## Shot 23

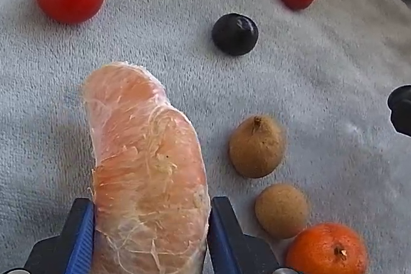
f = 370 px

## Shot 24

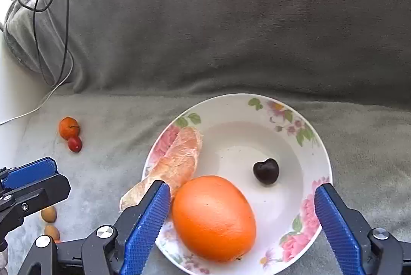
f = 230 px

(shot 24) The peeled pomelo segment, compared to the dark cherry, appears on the left side in the image.
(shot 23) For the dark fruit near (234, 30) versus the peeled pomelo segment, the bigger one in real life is the peeled pomelo segment.
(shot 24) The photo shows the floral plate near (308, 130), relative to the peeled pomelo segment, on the right.
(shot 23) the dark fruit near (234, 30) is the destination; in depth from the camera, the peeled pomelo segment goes farther
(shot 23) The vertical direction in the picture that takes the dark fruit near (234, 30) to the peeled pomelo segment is down.
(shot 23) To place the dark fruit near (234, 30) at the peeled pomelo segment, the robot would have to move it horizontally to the left in the image.
